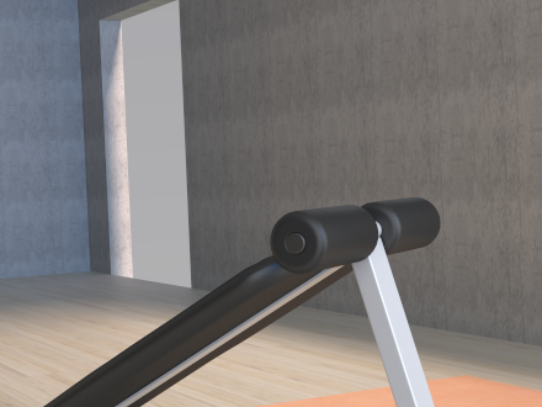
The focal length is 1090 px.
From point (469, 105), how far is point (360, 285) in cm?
362

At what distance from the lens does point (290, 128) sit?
20.9 feet

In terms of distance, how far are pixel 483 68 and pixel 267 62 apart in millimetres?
1836

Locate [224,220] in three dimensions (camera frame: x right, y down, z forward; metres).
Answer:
(-0.30, 0.11, 7.11)

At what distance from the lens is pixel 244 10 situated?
675cm

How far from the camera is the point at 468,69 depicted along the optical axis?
5.08 metres

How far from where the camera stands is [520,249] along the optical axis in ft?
15.9

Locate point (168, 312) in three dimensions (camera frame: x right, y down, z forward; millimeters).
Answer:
(-593, 629, 6269)

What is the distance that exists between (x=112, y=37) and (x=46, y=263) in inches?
76.5

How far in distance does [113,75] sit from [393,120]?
3788 millimetres

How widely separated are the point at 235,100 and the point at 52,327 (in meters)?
1.96

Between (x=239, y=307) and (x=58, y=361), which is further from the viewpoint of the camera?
(x=58, y=361)

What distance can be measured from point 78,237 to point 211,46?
8.79 feet

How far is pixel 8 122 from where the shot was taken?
879 centimetres

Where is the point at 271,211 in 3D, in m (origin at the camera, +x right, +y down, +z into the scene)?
(0.00, 0.05, 6.60)

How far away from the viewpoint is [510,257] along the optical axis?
4.91 m

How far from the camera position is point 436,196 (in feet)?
17.4

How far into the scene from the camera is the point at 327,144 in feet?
19.9

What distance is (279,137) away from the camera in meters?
6.49
